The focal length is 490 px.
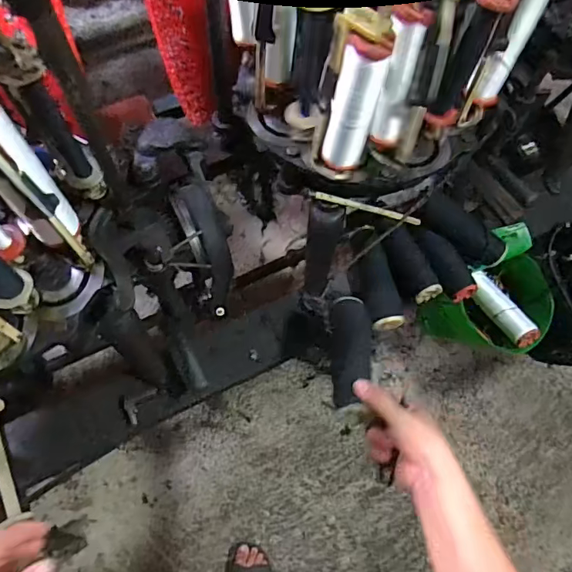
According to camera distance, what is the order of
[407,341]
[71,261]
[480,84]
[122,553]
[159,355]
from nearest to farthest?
[71,261]
[480,84]
[159,355]
[122,553]
[407,341]

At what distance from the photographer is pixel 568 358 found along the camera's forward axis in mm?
810

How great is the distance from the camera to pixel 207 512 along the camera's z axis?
119.7cm

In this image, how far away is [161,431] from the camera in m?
1.271

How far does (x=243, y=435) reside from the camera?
4.162ft

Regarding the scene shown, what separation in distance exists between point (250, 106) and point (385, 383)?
0.942 metres

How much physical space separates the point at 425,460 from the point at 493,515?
37.32 inches

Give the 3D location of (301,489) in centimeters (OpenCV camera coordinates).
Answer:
(4.0, 50.9, 122.2)

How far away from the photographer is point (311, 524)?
1187 millimetres

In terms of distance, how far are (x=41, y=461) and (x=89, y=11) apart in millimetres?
1716

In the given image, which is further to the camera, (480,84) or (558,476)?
(558,476)

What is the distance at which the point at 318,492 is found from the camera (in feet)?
3.990

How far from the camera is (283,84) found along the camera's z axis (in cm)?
58.4

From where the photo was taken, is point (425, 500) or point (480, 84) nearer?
point (425, 500)

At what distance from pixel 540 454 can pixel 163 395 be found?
1.064 m

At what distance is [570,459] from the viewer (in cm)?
126.0

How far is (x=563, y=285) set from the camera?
79.4 centimetres

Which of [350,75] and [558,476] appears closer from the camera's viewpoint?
[350,75]

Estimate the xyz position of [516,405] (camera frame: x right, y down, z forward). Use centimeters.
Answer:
(61.3, 31.9, 130.1)

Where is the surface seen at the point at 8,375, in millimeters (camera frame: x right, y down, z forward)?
(-366, 118, 645)

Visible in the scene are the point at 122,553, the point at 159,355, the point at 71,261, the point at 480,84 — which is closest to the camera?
the point at 71,261

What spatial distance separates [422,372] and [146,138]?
101.3 centimetres

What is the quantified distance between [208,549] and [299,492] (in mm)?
252
